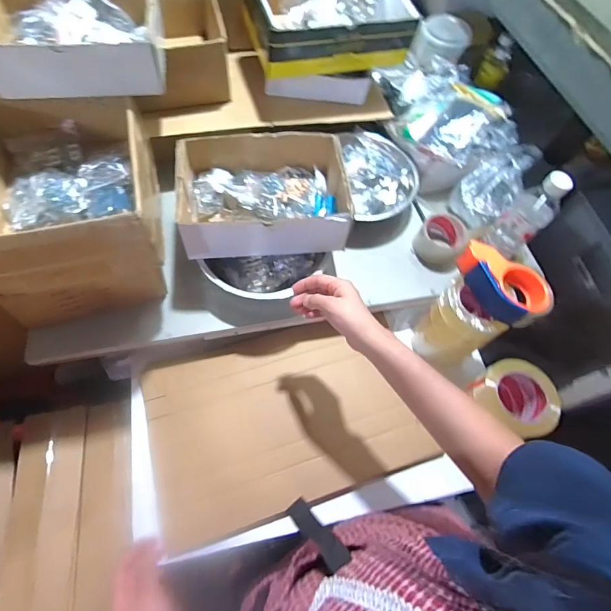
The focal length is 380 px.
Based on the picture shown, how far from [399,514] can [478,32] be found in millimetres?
1166

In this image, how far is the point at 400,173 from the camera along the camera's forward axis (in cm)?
84.0

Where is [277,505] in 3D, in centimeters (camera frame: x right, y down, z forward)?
(-5.0, 34.6, 67.6)

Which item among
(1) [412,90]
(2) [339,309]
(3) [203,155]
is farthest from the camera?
(1) [412,90]

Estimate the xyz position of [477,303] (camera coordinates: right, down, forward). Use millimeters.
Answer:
(286, -5, 653)

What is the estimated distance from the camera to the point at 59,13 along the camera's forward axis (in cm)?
55.0

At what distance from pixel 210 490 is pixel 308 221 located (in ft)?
1.641

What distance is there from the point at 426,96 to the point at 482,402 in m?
0.717

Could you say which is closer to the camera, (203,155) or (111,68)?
(111,68)

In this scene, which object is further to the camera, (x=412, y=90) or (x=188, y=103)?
(x=412, y=90)

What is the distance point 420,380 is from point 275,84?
0.667m

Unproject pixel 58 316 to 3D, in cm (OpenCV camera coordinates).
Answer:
(-41.8, 1.8, 62.5)

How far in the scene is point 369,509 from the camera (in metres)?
0.651

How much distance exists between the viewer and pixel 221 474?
69.3cm

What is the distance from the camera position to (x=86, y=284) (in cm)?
56.5

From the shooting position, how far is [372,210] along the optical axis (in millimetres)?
806

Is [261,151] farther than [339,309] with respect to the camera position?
Yes

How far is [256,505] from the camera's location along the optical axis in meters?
0.679

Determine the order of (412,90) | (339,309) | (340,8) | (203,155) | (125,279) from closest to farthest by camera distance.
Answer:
(339,309), (125,279), (203,155), (340,8), (412,90)

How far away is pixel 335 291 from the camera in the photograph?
54.9 centimetres

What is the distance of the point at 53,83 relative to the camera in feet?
1.817

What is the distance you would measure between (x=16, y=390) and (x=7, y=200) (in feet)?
1.358

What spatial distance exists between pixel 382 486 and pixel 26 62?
86.8 centimetres
